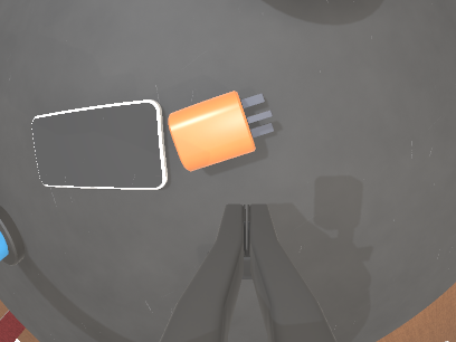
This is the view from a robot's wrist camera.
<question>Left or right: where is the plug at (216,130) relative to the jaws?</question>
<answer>Left</answer>
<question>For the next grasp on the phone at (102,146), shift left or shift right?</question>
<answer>Left</answer>
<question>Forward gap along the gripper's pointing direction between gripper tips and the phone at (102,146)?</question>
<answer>Approx. 6.3 cm</answer>
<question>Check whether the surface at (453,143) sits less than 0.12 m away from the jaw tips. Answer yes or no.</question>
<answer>No</answer>
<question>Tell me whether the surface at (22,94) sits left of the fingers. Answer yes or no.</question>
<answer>Yes</answer>
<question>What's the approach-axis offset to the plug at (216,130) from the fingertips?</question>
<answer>Approx. 3.9 cm</answer>
